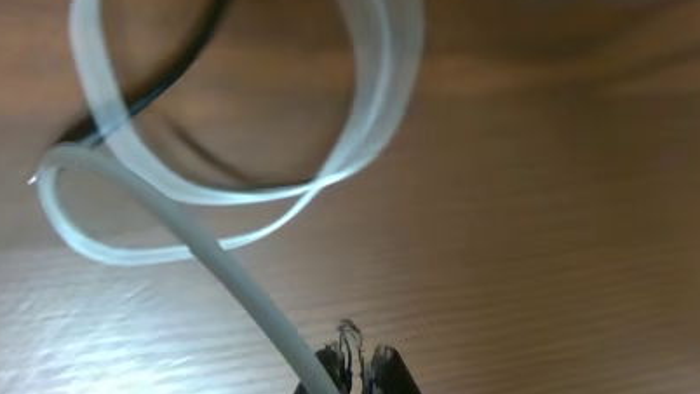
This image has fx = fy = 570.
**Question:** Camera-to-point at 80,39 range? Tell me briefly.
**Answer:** Estimated at 7.3 inches.

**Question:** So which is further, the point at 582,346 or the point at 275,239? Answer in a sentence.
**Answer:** The point at 582,346 is further away.

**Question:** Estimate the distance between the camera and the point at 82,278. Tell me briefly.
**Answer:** Around 7.8 inches.

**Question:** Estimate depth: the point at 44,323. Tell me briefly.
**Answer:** 7.8 inches, roughly.

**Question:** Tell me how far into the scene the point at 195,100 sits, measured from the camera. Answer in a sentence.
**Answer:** It's about 7.8 inches away.

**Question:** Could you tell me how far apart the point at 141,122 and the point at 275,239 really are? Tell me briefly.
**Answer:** Around 2.5 inches, point to point.

